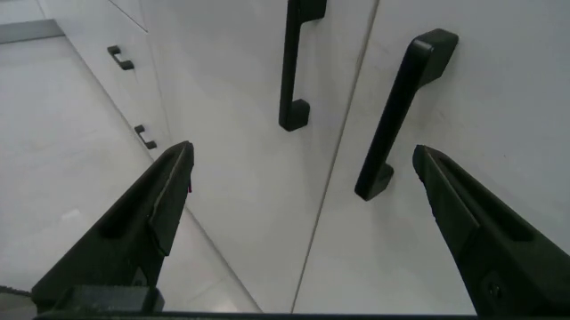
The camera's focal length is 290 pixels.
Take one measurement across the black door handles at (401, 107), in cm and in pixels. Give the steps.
Physical size ≈ 9.3 cm
Endpoints: (358, 194), (440, 30)
Apparent size = sqrt((440 - 358)^2 + (194 - 30)^2) = 183 px
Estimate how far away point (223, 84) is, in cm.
32.0
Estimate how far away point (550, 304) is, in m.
0.062
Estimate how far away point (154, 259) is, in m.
0.086
